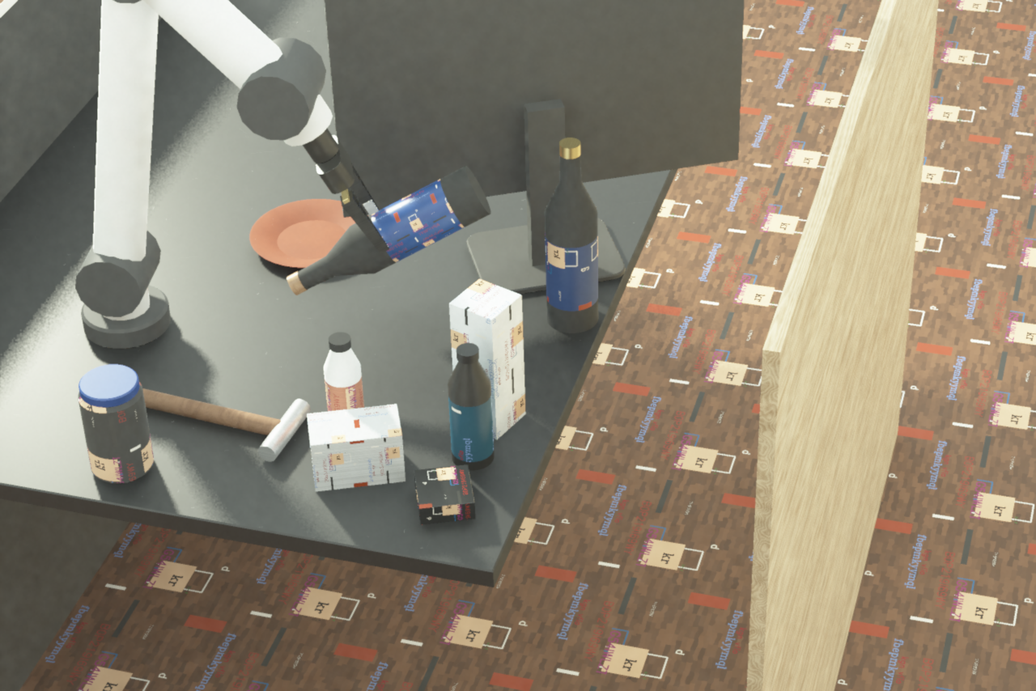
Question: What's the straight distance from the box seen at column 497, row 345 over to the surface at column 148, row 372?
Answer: Around 0.56 m.

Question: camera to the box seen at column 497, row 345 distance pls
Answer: Around 2.96 m.

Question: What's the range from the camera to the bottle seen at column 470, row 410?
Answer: Around 2.93 m.

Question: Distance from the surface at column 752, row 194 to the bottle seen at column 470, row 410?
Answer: Around 2.33 m.

